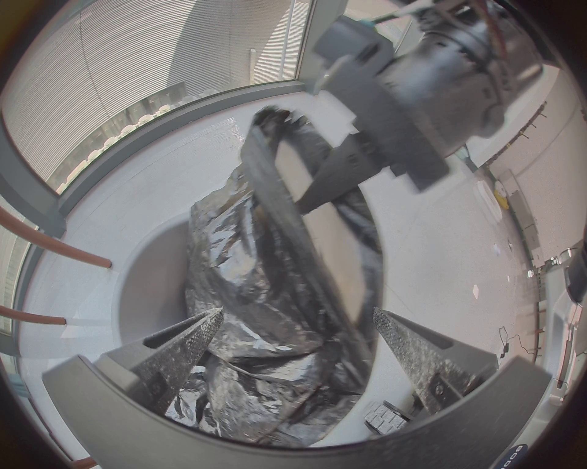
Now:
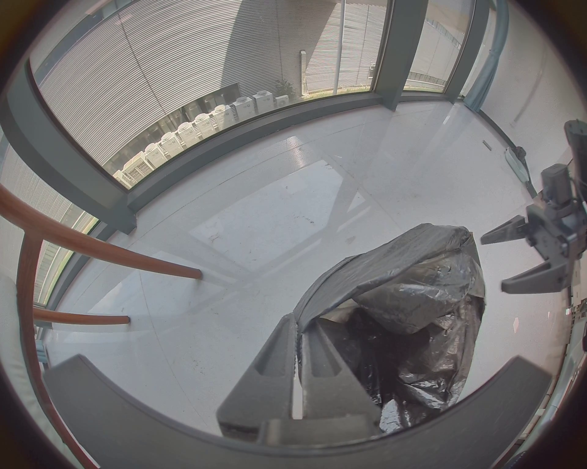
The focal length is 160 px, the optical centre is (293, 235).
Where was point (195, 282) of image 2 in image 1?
[107, 274]
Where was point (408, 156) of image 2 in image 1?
[325, 134]
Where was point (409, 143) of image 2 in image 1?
[329, 124]
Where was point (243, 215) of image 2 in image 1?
[148, 203]
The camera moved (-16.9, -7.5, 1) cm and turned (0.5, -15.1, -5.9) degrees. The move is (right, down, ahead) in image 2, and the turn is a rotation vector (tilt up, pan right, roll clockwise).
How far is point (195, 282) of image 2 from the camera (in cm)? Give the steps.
Same point in image 1: (107, 274)
Lens distortion: too large to triangulate
Depth by eye ≈ 39.6 cm
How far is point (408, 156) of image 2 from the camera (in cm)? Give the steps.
Same point in image 1: (325, 134)
Lens distortion: too large to triangulate
Depth by eye ≈ 60.1 cm
